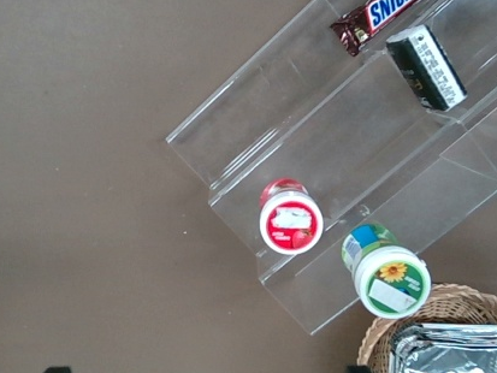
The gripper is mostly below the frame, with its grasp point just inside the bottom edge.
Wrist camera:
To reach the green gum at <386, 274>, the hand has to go right.
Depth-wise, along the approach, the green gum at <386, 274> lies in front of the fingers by 0.193 metres.
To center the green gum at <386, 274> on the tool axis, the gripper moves 0.119 metres to the right and 0.020 metres down.
